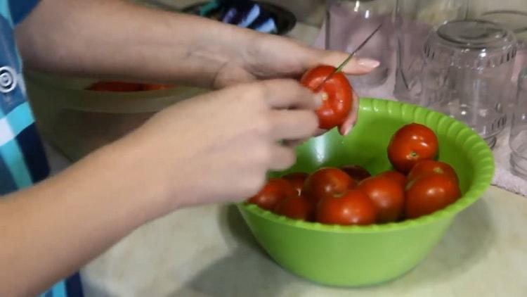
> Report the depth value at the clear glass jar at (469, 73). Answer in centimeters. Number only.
136.1
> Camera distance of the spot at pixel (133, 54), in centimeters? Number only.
111.8
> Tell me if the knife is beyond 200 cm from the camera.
no
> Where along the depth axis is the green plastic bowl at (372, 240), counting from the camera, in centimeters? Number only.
101.8
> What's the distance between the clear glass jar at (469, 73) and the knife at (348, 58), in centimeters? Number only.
32.2
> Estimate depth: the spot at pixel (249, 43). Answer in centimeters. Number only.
111.2
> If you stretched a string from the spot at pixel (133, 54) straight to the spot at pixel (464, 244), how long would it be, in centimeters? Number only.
39.9
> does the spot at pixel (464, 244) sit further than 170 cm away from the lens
no
